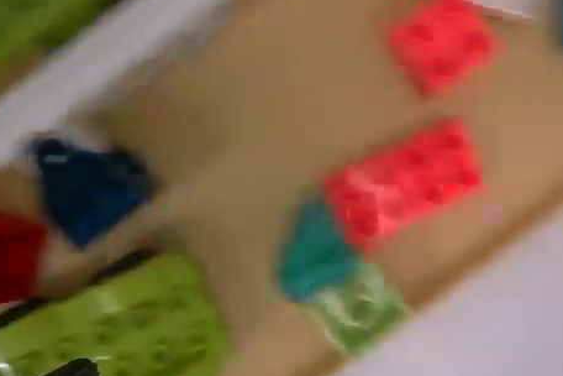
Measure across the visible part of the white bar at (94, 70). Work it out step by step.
Real span ≈ 2.1 cm
Edge pixels: (74, 38), (109, 93)
Span in pixels = √((109 − 74)² + (93 − 38)²) = 65 px
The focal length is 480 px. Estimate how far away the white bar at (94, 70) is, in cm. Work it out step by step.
Depth = focal length × real span ÷ span in pixels = 480 × 2.1 ÷ 65 = 15.5 cm
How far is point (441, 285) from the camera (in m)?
0.22
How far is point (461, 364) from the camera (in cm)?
22.8
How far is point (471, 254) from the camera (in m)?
0.22
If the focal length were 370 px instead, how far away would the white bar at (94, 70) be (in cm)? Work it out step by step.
Depth = focal length × real span ÷ span in pixels = 370 × 2.1 ÷ 65 = 12.0 cm
